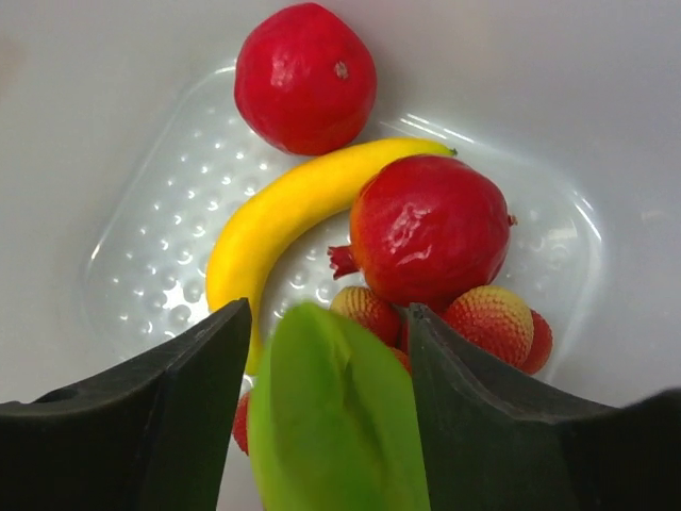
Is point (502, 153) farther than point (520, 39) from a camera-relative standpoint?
Yes

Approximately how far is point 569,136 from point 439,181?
85 millimetres

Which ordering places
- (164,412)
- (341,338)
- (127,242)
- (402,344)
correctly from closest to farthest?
(164,412), (341,338), (402,344), (127,242)

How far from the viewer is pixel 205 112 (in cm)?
30.1

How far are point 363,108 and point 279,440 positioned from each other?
0.553 ft

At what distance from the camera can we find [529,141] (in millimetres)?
251

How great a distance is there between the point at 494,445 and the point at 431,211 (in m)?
0.141

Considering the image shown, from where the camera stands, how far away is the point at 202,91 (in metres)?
0.301

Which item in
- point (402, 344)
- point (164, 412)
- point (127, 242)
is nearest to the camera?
point (164, 412)

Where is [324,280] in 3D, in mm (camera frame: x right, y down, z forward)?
(-9, 14, 262)

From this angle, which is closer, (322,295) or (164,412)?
(164,412)

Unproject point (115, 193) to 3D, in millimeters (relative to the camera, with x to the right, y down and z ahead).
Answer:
(-138, -38, 283)

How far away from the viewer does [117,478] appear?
6.5 cm

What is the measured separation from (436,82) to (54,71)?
0.639 ft

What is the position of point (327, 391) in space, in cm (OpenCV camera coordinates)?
(-0.4, 4.5, 15.2)

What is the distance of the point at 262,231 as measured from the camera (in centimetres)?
24.4

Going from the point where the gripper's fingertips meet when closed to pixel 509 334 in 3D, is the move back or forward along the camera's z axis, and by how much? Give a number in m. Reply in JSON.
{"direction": "forward", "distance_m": 0.040}

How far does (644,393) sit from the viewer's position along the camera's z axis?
173 millimetres

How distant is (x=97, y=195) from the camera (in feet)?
0.895

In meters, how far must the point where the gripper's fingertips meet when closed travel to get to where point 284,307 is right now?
0.118

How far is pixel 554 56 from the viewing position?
7.93 inches

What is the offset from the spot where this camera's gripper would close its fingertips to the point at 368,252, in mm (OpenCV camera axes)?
(17, -19, 59)

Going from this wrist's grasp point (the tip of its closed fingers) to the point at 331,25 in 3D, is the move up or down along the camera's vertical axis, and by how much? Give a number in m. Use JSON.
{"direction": "up", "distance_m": 0.131}

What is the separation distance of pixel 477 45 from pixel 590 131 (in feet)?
0.224

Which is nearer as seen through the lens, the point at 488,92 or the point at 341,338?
the point at 341,338

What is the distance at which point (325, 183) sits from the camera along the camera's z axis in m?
0.245
